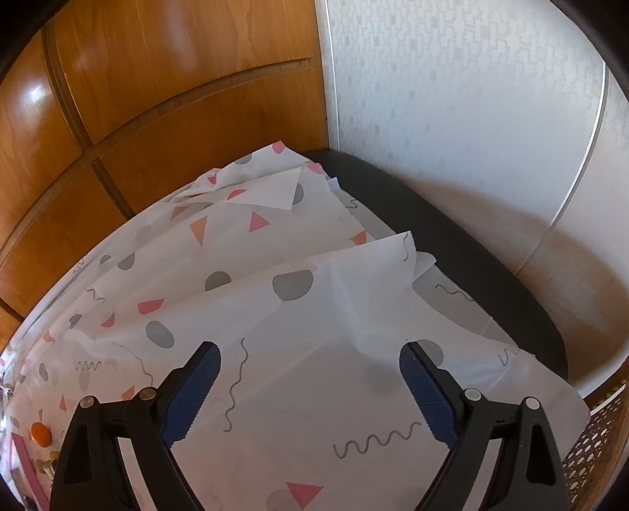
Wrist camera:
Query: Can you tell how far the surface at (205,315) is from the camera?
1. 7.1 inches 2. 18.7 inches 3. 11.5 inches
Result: 1. 7.1 inches
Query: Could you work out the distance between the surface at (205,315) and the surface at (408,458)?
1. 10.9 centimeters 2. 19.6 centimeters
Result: 2. 19.6 centimeters
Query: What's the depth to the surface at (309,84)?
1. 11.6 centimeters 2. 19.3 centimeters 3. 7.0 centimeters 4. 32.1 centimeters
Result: 4. 32.1 centimeters
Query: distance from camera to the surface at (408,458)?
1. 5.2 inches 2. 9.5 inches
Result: 1. 5.2 inches
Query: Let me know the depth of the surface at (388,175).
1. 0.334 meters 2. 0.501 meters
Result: 1. 0.334 meters
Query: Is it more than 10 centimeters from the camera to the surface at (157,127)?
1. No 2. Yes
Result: 2. Yes
